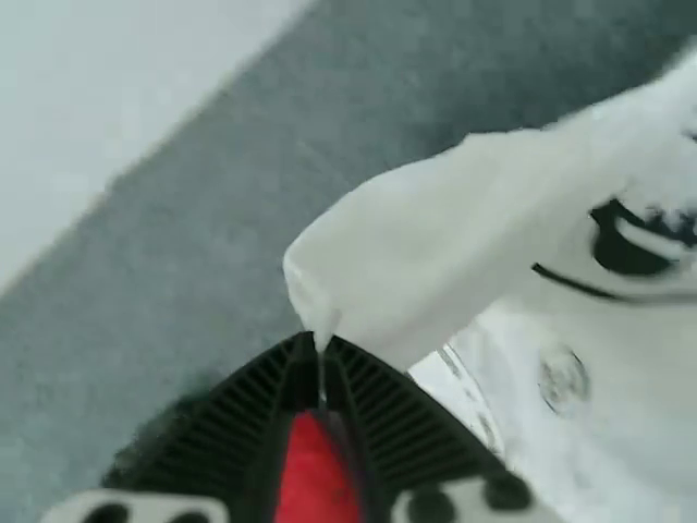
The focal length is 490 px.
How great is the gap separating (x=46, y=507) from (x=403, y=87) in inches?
15.01

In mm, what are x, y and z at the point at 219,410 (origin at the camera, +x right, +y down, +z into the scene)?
(-25, 29, 98)

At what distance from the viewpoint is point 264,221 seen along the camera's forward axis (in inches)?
12.47

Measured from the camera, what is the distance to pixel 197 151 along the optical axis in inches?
13.60

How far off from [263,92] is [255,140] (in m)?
0.034

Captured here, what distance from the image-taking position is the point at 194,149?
13.66 inches

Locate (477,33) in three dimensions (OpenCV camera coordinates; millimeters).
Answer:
(75, -131, 282)

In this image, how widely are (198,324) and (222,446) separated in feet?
0.810

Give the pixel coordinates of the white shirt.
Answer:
[459, 240]

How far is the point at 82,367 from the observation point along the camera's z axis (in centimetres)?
35.7

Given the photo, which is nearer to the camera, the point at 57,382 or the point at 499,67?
the point at 499,67

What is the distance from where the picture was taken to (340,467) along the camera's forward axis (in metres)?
0.249

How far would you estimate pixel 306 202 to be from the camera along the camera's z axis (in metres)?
0.307

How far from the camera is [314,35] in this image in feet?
1.064

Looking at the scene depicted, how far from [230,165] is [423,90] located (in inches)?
5.35

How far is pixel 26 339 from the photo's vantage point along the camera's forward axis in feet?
1.257

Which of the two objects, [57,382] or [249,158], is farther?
[57,382]
